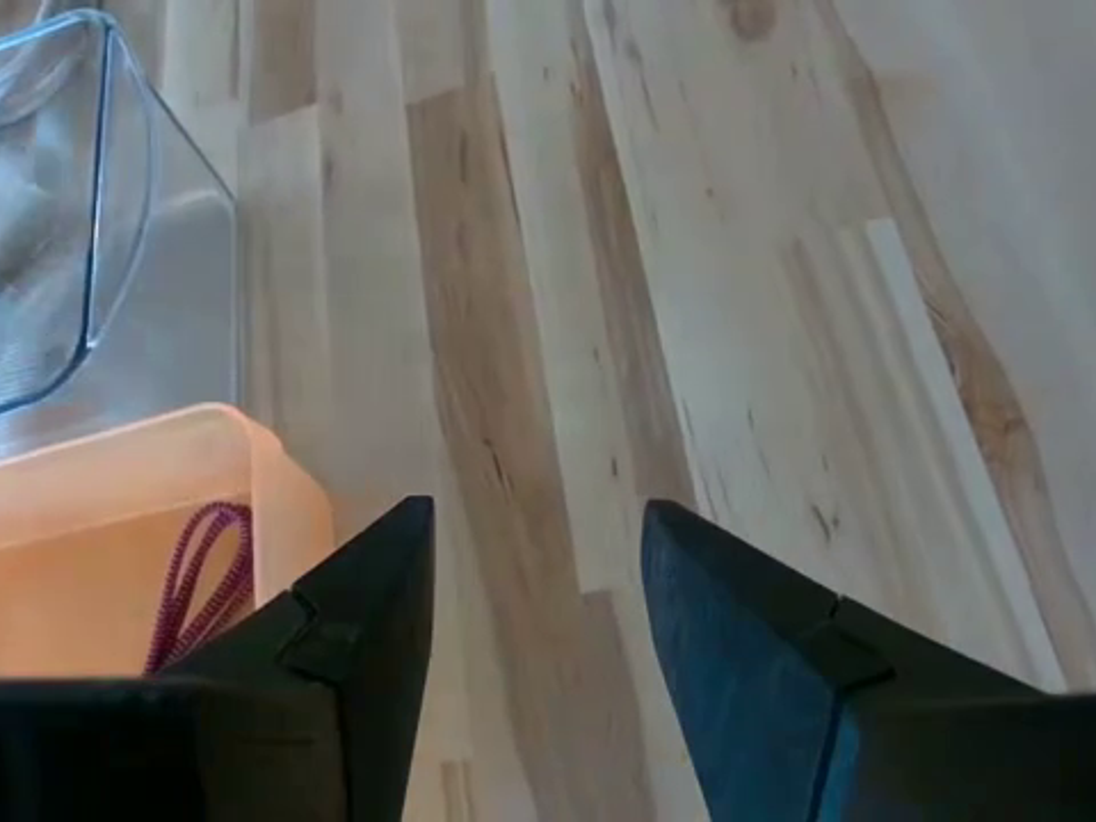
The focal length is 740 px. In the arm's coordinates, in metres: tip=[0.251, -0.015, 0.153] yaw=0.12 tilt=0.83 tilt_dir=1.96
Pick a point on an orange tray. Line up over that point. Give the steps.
Orange tray: at (21, 549)
Where the gripper would land: (644, 666)
Error right in the picture ≈ -0.264 m
Error up in the picture ≈ 0.058 m
Picture right, in the arm's axes = (cos(yaw), sin(yaw)) = (cos(0.12), sin(0.12)) = (0.993, 0.120)
Picture up, in the arm's axes = (-sin(yaw), cos(yaw)) = (-0.120, 0.993)
Move = error right × picture right + error up × picture up = -0.264 × (0.993, 0.120) + 0.058 × (-0.120, 0.993) = (-0.269, 0.026) m
Target = tip + move = (0.251, -0.015) + (-0.269, 0.026) = (-0.018, 0.011) m
Distance to move = √((-0.269)² + 0.026²) = 0.270 m
Lined up already (within 0.02 m)? 0.270 ≥ 0.02, so no
